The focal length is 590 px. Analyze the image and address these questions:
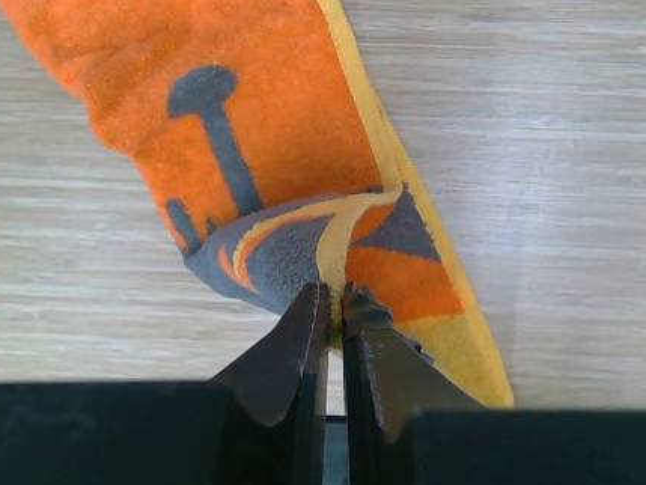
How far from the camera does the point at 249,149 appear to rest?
30.6 cm

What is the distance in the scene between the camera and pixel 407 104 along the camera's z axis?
298 mm

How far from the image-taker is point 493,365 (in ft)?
1.07

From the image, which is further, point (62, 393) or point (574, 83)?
point (574, 83)

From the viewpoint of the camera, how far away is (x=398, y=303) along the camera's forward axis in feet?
1.03

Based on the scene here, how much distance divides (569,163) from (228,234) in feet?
0.58

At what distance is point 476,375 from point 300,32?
205 millimetres

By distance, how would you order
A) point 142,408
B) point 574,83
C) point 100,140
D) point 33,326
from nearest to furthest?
point 142,408
point 574,83
point 100,140
point 33,326

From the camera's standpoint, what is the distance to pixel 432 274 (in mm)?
312

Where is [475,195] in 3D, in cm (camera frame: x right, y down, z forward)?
(8.0, -2.5, 30.8)

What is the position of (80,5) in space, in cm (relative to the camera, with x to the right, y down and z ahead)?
(-11.8, -11.6, 28.9)

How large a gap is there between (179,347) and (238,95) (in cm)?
14.5

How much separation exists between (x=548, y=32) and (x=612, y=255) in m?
0.12

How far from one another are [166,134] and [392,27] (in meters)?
0.13

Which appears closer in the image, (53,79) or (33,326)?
(53,79)

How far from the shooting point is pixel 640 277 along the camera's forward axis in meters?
0.31

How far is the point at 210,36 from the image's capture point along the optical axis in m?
0.29

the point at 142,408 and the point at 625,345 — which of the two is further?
the point at 625,345

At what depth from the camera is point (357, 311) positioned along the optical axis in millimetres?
123

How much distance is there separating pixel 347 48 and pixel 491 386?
0.649 feet

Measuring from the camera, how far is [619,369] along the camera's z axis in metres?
0.33

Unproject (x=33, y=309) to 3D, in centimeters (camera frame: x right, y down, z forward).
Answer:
(-16.4, 3.8, 34.0)

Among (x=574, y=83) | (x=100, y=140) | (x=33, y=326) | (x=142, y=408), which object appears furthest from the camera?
(x=33, y=326)
